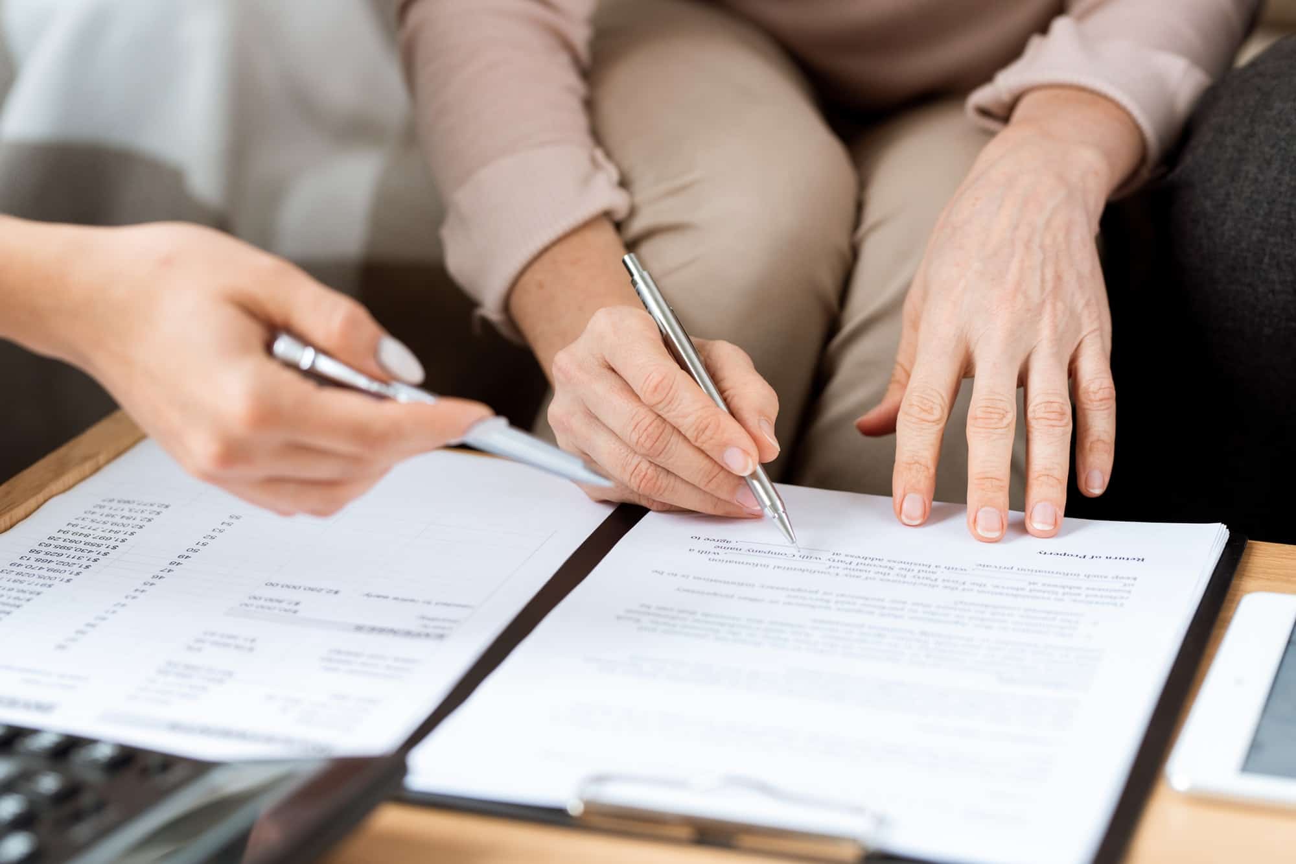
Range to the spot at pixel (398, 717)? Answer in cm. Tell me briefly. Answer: The depth is 66.0cm.
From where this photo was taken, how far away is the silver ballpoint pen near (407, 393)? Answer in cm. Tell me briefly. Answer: About 65.7cm.
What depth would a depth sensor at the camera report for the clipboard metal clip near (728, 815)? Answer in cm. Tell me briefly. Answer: It's about 60.1cm away.
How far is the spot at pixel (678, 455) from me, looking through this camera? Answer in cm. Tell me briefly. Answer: About 76.5cm from the camera.
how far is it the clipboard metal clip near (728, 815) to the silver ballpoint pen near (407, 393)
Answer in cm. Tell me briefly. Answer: Looks like 18.4cm.
